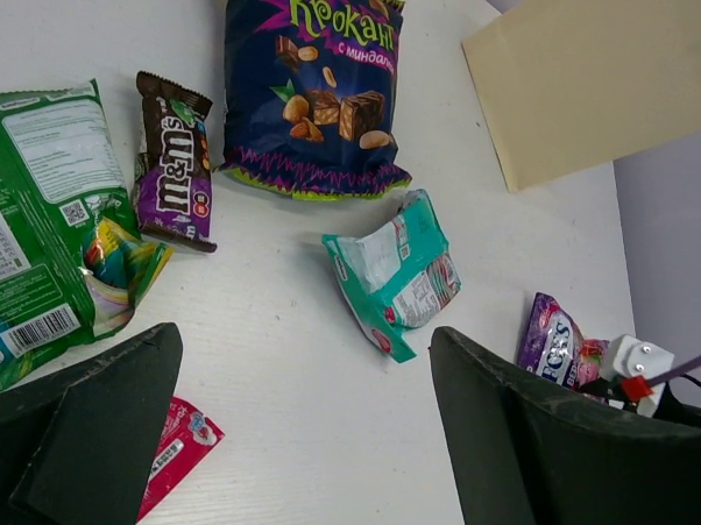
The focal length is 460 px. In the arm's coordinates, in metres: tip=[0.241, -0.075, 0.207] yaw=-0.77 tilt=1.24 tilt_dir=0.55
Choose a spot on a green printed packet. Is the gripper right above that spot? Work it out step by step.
Green printed packet: at (55, 264)
Where the gripper would land: (139, 372)
Error right in the image: about -0.061 m
Error up in the image: about 0.053 m
Image right, in the arm's axes = (cos(yaw), sin(yaw)) = (cos(-0.77), sin(-0.77)) = (0.718, -0.696)
Image up, in the arm's axes = (-sin(yaw), cos(yaw)) = (0.696, 0.718)
Move = error right * image right + error up * image up = -0.061 * (0.718, -0.696) + 0.053 * (0.696, 0.718) = (-0.007, 0.081) m
New position = tip + move = (0.241, -0.075) + (-0.007, 0.081) = (0.234, 0.006) m
Length of the move = sqrt((-0.007)^2 + 0.081^2) = 0.081 m
Lined up (within 0.02 m)? 0.081 >= 0.02, so no
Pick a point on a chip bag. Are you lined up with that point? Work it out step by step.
Chip bag: at (311, 66)
Where the gripper would land: (139, 372)
Error right in the image: about 0.086 m
Error up in the image: about 0.235 m
Image right, in the arm's axes = (cos(yaw), sin(yaw)) = (cos(-0.77), sin(-0.77)) = (0.718, -0.696)
Image up, in the arm's axes = (-sin(yaw), cos(yaw)) = (0.696, 0.718)
Move = error right * image right + error up * image up = 0.086 * (0.718, -0.696) + 0.235 * (0.696, 0.718) = (0.225, 0.109) m
New position = tip + move = (0.241, -0.075) + (0.225, 0.109) = (0.466, 0.034) m
Length of the move = sqrt(0.225^2 + 0.109^2) = 0.250 m
Lined up (within 0.02 m)? 0.250 >= 0.02, so no
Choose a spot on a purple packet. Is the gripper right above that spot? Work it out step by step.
Purple packet: at (171, 197)
Where the gripper would land: (139, 372)
Error right in the image: about 0.003 m
Error up in the image: about 0.119 m
Image right, in the arm's axes = (cos(yaw), sin(yaw)) = (cos(-0.77), sin(-0.77)) = (0.718, -0.696)
Image up, in the arm's axes = (-sin(yaw), cos(yaw)) = (0.696, 0.718)
Move = error right * image right + error up * image up = 0.003 * (0.718, -0.696) + 0.119 * (0.696, 0.718) = (0.085, 0.083) m
New position = tip + move = (0.241, -0.075) + (0.085, 0.083) = (0.326, 0.008) m
Length of the move = sqrt(0.085^2 + 0.083^2) = 0.119 m
Lined up (within 0.02 m)? 0.119 >= 0.02, so no
